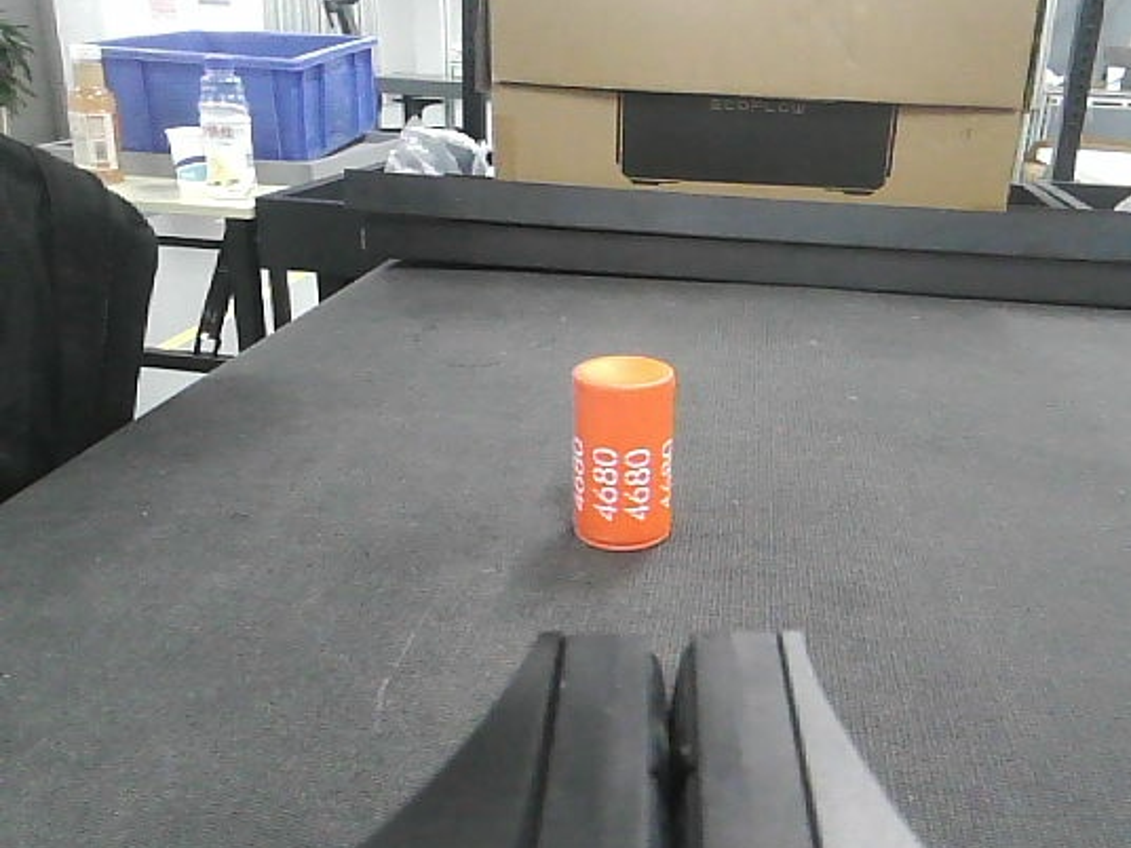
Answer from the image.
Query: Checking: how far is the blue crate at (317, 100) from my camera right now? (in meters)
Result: 1.533 m
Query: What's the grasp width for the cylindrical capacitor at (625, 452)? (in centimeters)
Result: 4.3 cm
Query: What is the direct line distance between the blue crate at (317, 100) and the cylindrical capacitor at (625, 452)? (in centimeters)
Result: 127.7 cm
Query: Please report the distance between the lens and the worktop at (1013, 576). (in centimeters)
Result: 46.0 cm
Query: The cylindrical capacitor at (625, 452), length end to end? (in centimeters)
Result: 8.7 cm
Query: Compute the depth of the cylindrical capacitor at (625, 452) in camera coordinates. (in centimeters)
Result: 44.4 cm
